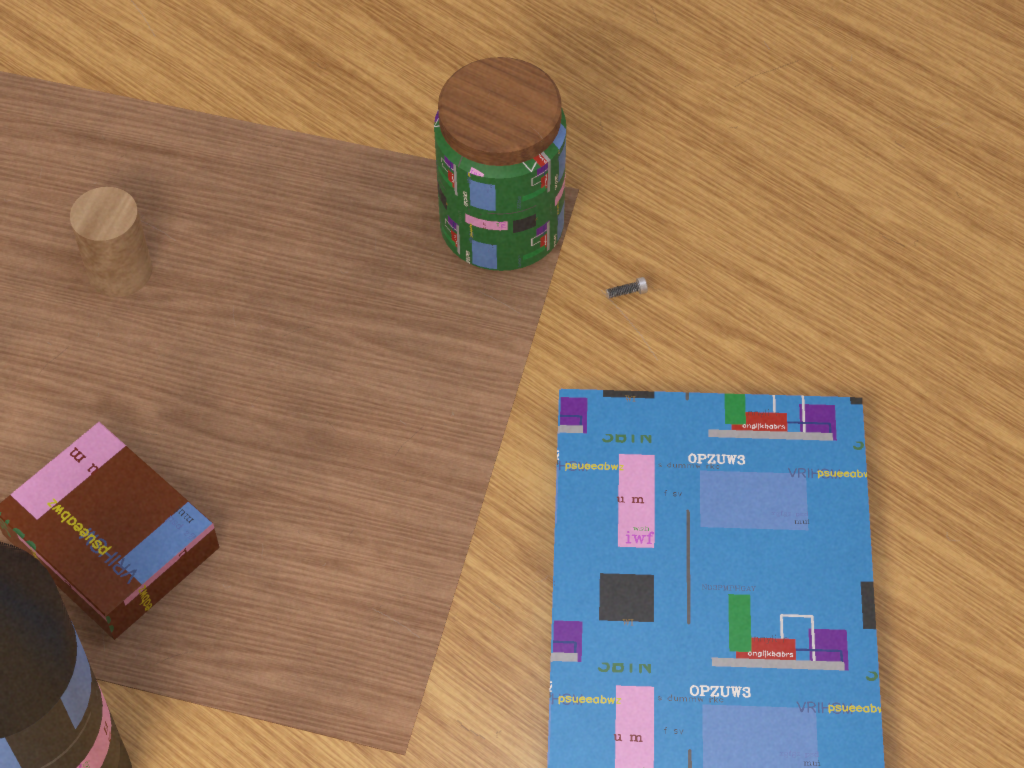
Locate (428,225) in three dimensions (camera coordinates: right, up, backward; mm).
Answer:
(-48, 91, -1190)

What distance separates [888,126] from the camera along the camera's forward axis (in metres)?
1.228

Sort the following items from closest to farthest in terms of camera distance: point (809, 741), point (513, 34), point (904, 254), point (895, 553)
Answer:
point (809, 741) < point (895, 553) < point (904, 254) < point (513, 34)

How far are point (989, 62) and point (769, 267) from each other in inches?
8.17

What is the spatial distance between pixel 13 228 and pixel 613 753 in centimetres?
46.8

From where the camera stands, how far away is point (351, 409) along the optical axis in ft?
3.689

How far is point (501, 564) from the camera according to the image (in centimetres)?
107.5

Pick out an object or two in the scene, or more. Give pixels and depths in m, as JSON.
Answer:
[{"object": "bolt", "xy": [628, 288], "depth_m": 1.159}, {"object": "jar", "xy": [500, 163], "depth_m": 1.088}]

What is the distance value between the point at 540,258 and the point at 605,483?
15.3 centimetres

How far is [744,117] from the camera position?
123.2cm

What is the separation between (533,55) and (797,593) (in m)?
0.393

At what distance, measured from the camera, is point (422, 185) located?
3.955 feet

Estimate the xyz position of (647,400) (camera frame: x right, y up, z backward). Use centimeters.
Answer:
(7.2, -0.9, -110.9)

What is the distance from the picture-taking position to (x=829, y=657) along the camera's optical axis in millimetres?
1029

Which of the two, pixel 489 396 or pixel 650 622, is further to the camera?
pixel 489 396

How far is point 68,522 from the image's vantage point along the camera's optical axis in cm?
105.6

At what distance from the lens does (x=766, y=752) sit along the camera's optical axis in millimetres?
1002

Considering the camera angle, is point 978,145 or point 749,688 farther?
point 978,145
